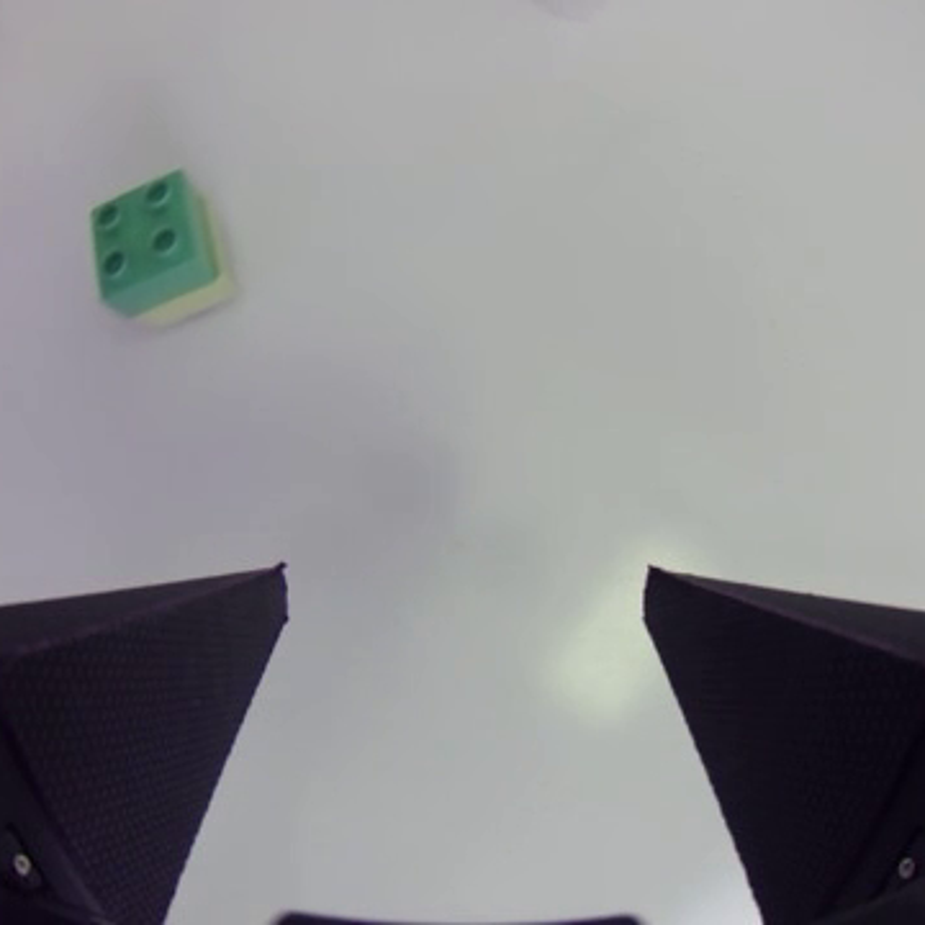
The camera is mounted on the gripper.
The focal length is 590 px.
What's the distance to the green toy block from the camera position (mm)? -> ~136 millimeters
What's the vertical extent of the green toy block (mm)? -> ~47 millimeters
